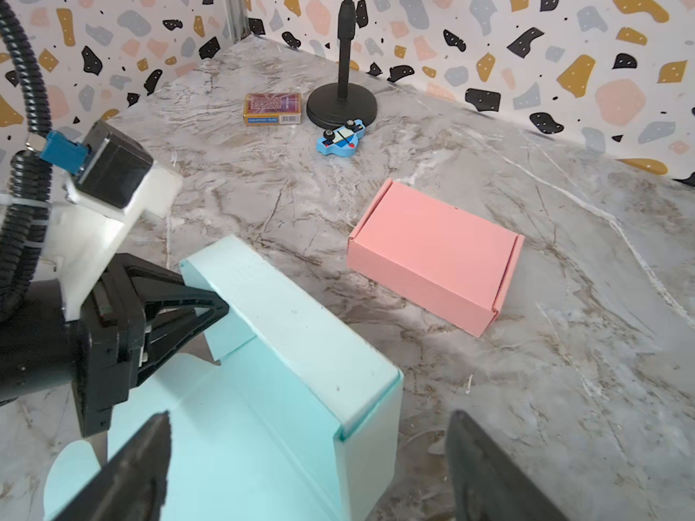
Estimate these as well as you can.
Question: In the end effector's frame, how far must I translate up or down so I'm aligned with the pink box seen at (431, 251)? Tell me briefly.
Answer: It's 10.0 cm down.

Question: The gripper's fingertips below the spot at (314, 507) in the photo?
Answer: No.

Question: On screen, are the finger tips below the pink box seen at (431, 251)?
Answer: Yes.

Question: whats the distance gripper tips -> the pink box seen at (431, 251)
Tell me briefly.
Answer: Something like 30.0 cm.

